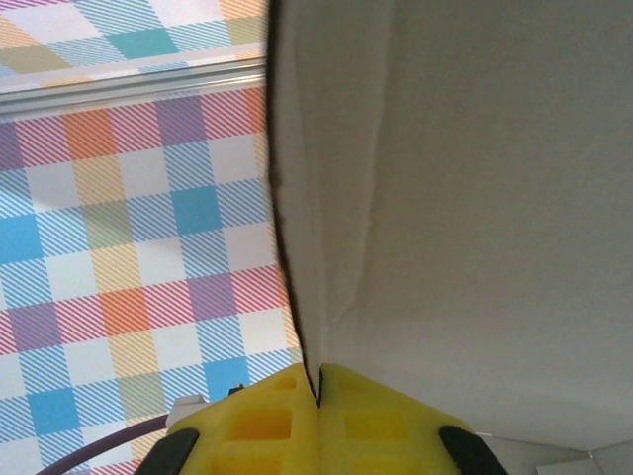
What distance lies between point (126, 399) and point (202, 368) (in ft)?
0.539

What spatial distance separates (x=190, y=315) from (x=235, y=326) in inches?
3.65

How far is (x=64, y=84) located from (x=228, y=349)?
584mm

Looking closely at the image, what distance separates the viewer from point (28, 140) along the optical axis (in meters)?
0.730

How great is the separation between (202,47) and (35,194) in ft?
1.408

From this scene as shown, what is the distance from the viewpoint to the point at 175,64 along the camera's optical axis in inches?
27.28

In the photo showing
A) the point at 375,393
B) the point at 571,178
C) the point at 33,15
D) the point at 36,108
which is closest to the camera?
the point at 375,393

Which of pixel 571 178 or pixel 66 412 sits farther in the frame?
pixel 66 412

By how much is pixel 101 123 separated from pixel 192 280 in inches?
13.68

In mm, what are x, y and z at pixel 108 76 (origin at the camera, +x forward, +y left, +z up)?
(696, 368, 293)

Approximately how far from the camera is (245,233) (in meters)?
0.771

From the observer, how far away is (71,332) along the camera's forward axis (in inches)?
29.89

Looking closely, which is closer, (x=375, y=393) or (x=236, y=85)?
(x=375, y=393)

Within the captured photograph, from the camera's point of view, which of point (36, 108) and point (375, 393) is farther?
point (36, 108)

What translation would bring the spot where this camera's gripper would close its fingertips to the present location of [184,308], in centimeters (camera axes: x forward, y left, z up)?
(67.9, 25.5, -10.3)

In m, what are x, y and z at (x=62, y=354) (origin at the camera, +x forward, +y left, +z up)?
(0.761, 0.493, -0.229)

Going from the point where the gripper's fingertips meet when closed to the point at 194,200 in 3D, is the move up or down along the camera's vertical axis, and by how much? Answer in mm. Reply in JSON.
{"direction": "up", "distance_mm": 110}

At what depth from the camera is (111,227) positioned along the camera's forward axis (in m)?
0.752

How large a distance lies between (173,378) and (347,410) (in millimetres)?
802

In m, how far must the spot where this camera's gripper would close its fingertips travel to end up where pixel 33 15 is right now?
0.620

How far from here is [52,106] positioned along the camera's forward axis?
728 millimetres

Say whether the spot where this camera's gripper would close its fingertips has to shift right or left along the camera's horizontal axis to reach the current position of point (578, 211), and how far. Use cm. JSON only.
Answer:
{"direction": "right", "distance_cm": 8.9}

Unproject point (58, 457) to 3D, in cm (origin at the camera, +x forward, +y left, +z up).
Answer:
(77.6, 51.0, -44.1)

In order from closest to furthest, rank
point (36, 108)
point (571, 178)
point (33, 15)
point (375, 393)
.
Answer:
point (375, 393)
point (571, 178)
point (33, 15)
point (36, 108)

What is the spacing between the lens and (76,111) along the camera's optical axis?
28.82 inches

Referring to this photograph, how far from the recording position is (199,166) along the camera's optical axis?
757mm

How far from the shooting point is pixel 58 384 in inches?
30.10
